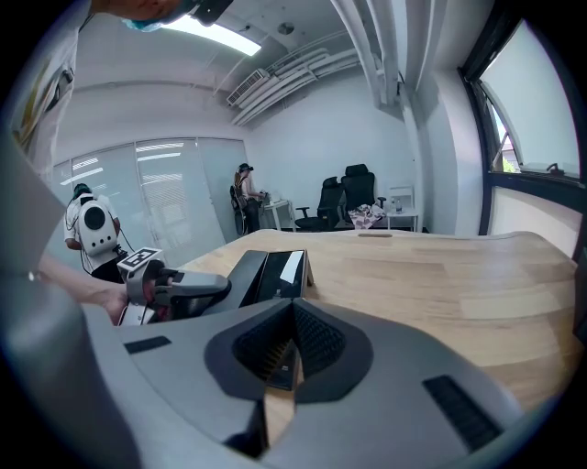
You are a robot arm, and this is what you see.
Using depth, how far is point (210, 228) from point (351, 179), in m? roughly 2.76 metres
Measure how much further back point (229, 141) is relative to point (372, 309). Measure in m. roughly 2.51 metres
Which sits closer to the camera, point (376, 208) or point (210, 228), in this frame? point (376, 208)
Estimate the distance from the camera to point (351, 179). Measure in m. roughly 2.02 metres
How far is point (417, 199) from me, looking through this camera, in m? roughly 1.38 metres
